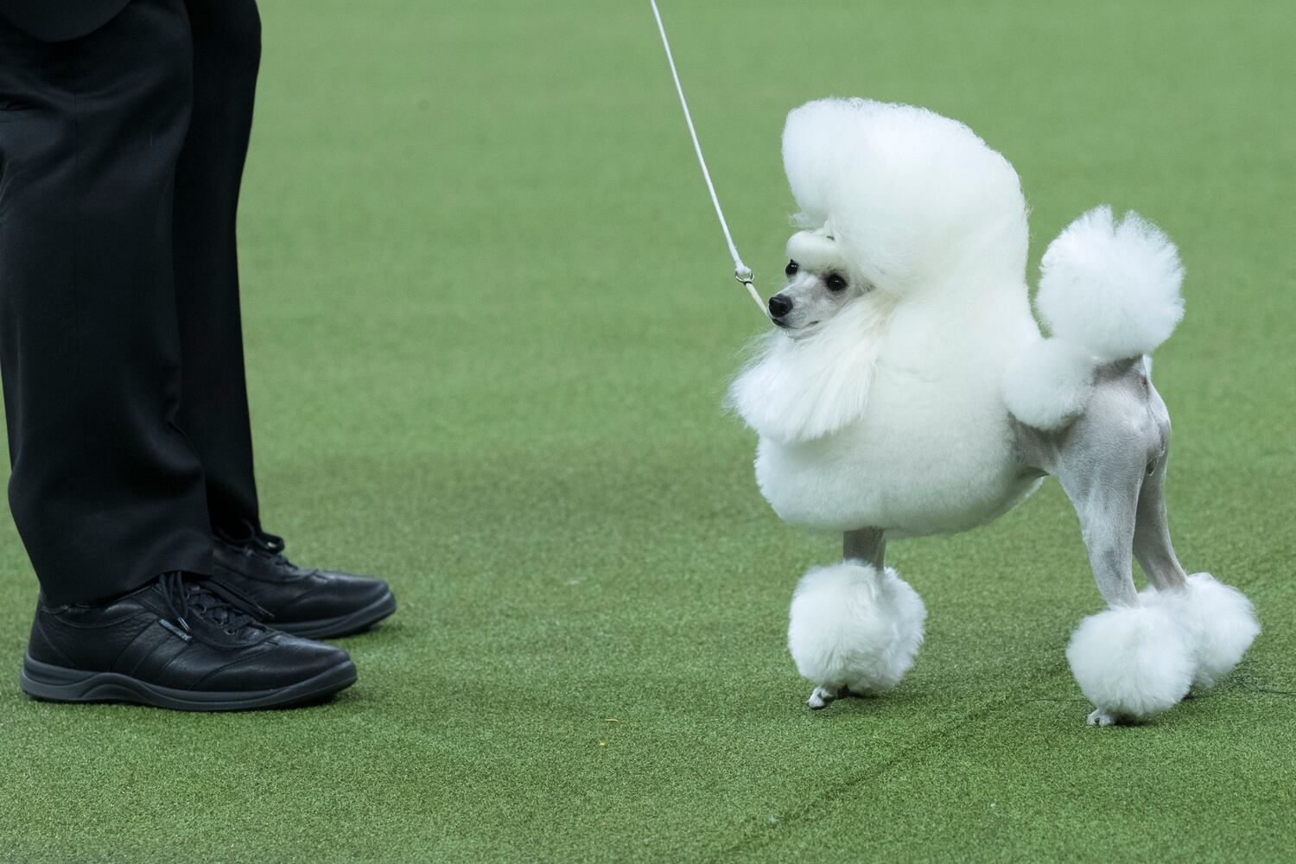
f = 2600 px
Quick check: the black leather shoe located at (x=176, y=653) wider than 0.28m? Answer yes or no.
No.

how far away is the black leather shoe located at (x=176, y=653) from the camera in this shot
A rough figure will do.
Around 2.4m.

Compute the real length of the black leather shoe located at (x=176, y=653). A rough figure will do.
Around 0.3m.

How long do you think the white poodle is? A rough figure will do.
Around 0.6m.

